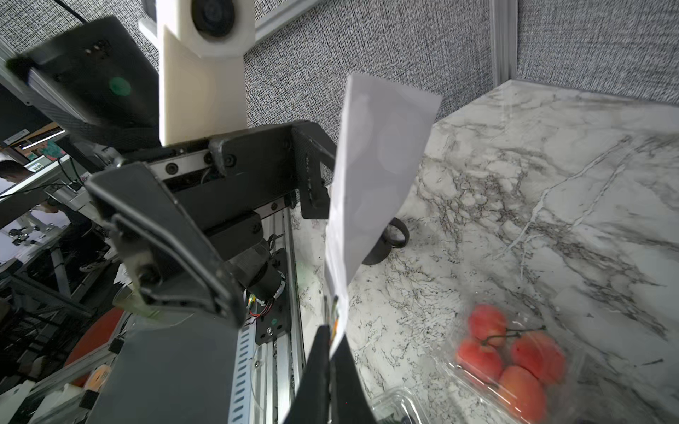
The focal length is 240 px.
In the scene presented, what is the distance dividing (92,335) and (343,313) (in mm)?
1496

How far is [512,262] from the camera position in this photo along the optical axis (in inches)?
13.58

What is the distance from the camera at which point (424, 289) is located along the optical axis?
37.8 centimetres

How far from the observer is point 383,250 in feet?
1.459

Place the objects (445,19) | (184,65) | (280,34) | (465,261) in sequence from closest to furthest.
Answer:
(184,65) < (465,261) < (280,34) < (445,19)

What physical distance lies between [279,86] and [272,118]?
0.084 m

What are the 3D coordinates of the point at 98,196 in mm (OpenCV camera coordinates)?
(-89, -3, 91)

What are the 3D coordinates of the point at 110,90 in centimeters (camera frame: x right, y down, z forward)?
(-13.9, -6.8, 14.9)

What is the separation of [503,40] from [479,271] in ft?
2.138

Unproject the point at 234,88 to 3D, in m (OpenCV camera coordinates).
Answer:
(-0.051, -0.058, 0.126)

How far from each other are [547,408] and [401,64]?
2.328 ft

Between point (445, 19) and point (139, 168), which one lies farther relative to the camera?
point (445, 19)

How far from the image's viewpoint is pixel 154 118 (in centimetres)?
16.7

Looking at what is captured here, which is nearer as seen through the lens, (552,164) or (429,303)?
(429,303)

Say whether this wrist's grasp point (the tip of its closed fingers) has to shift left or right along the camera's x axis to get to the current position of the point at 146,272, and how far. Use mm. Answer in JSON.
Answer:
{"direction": "left", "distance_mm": 74}

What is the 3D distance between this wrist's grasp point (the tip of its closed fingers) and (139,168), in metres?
0.102

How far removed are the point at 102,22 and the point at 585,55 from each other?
2.661 ft

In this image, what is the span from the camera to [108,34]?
0.144 meters

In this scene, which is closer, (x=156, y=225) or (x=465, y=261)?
(x=156, y=225)

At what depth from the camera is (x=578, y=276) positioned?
0.980ft

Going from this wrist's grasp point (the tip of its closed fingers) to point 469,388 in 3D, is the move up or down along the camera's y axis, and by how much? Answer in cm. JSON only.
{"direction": "down", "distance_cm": 14.6}

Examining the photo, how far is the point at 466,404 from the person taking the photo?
0.265m

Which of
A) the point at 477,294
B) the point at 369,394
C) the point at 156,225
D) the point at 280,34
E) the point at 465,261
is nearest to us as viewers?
the point at 156,225

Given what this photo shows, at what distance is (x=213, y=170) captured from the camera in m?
0.140

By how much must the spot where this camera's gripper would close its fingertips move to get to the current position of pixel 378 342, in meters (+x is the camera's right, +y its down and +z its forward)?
(0.071, 0.139, 0.258)

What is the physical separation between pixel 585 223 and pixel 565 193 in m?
0.062

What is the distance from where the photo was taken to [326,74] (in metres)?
0.649
